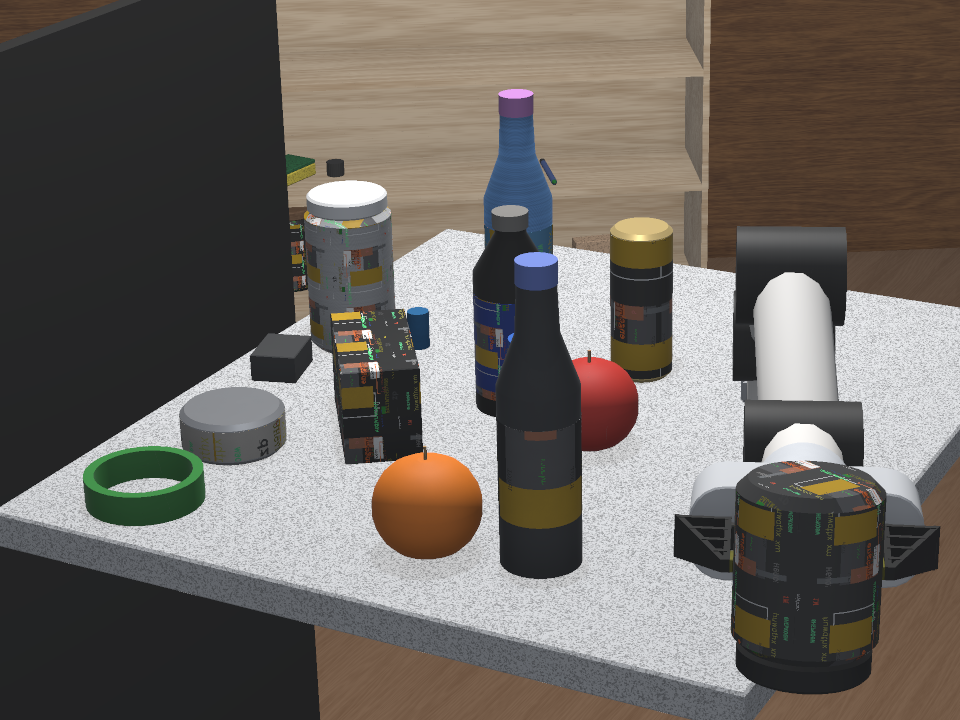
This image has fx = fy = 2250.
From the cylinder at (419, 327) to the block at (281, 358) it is 0.14 metres.
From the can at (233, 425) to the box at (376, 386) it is 0.12 metres.
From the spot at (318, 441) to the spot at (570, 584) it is 0.32 metres.
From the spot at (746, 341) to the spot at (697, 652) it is 0.23 metres.
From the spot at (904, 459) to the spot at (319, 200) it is 0.55 metres.
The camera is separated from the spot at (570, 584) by 1.59 metres.
